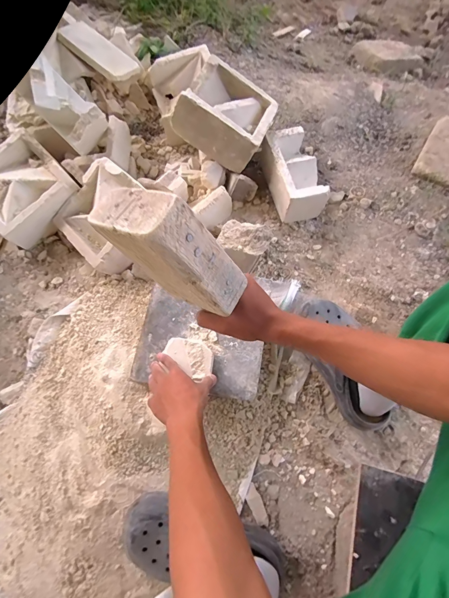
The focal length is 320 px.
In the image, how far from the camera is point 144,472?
559 millimetres

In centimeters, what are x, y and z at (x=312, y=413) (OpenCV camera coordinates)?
(17.5, 22.8, 62.7)

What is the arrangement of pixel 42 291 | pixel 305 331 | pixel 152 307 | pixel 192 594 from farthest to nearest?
pixel 42 291 → pixel 152 307 → pixel 305 331 → pixel 192 594

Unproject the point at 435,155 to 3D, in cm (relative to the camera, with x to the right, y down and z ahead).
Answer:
(50.9, -34.7, 76.3)

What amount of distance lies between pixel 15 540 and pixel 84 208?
2.189 ft

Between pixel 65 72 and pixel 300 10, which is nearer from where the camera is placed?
pixel 65 72

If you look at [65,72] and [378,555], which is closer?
[378,555]

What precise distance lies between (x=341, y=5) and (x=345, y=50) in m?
0.303

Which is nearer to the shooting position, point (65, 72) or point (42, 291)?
point (42, 291)

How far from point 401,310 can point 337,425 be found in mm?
283

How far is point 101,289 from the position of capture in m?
0.707

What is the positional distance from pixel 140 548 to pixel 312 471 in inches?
12.71

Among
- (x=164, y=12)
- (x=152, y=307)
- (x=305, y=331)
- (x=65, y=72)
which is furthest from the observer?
(x=164, y=12)

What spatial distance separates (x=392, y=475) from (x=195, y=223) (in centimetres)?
48.3

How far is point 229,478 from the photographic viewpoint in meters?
0.583

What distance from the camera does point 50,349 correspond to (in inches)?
25.91

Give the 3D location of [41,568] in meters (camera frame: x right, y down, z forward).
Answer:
(-0.308, 0.454, 0.530)

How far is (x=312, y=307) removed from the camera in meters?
0.629

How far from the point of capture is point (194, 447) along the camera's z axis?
1.199 feet

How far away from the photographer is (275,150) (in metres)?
0.735

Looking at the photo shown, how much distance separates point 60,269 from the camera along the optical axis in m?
0.755

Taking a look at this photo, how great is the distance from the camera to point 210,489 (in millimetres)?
315

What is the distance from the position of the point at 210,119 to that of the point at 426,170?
1.734ft
